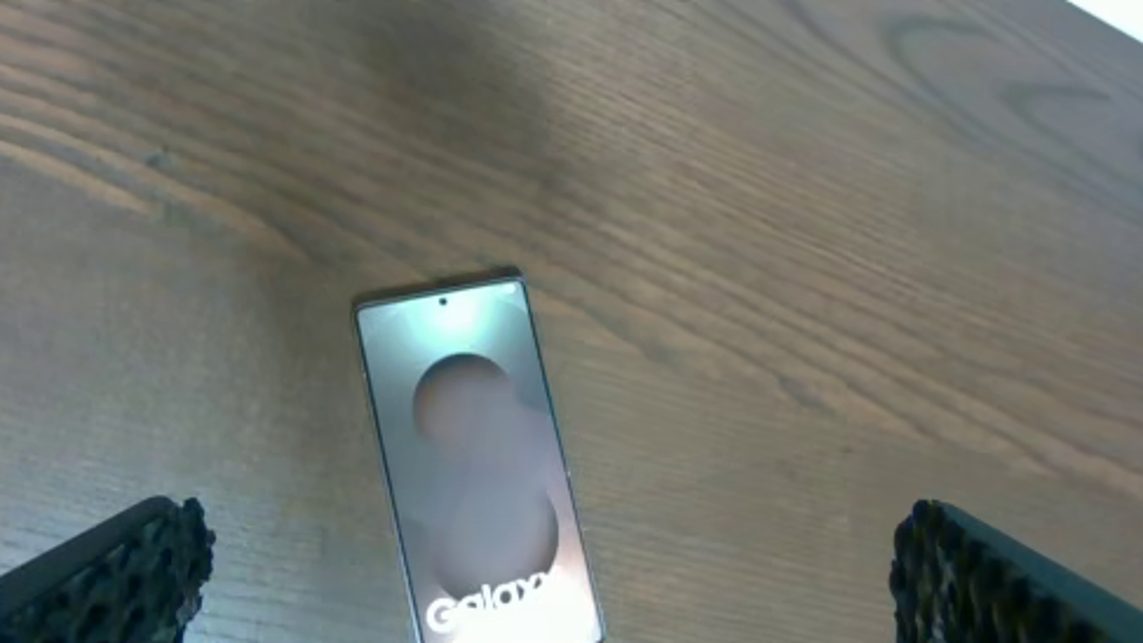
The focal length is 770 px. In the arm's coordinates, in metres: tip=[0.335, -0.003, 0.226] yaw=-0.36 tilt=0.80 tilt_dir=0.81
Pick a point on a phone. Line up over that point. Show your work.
Phone: at (508, 616)
Spot straight below the gripper: (329, 496)
Gap right in the picture ≈ 0.074 m
Gap up in the picture ≈ -0.047 m
Picture right, in the arm's axes = (cos(yaw), sin(yaw)) = (cos(-0.36), sin(-0.36)) = (0.936, -0.352)
Picture up, in the arm's axes = (-sin(yaw), cos(yaw)) = (0.352, 0.936)
Move = gap right × picture right + gap up × picture up = 0.074 × (0.936, -0.352) + (-0.047) × (0.352, 0.936) = (0.053, -0.070) m
Target = tip + move = (0.335, -0.003) + (0.053, -0.070) = (0.388, -0.073) m
Distance to move = √(0.053² + (-0.070)²) = 0.088 m
Lined up before moving (within 0.02 m)? 0.088 ≥ 0.02, so no
